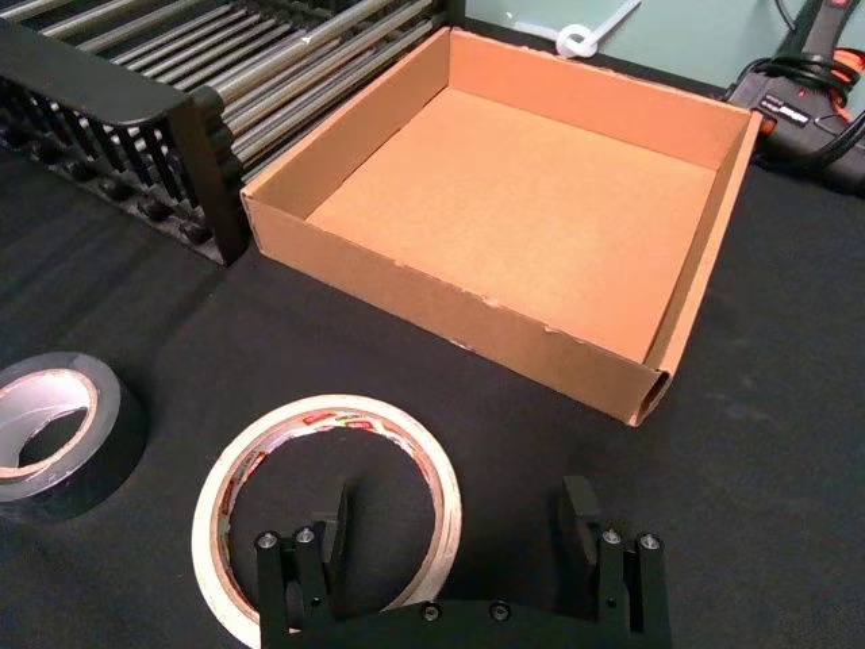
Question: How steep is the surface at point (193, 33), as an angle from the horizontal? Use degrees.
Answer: 2

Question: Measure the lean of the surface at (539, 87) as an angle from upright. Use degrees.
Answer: 2

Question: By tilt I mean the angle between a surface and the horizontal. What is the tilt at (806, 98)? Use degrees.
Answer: 42

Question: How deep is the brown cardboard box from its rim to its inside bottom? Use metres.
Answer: 0.037

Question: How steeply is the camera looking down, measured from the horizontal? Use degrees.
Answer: 52

